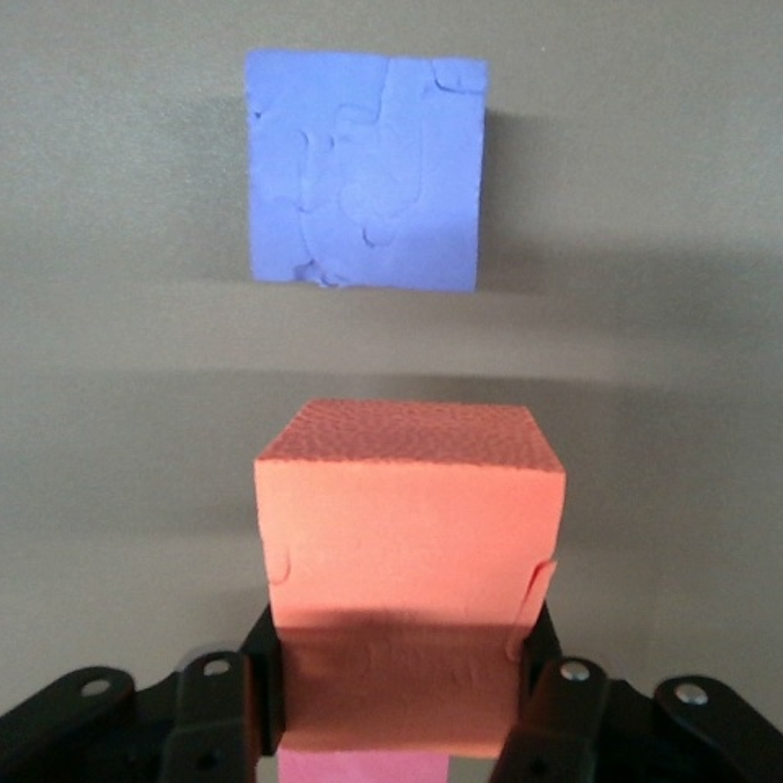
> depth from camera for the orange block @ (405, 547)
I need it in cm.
12.1
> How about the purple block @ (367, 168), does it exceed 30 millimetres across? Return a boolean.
true
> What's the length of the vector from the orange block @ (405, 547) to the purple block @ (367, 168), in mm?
102
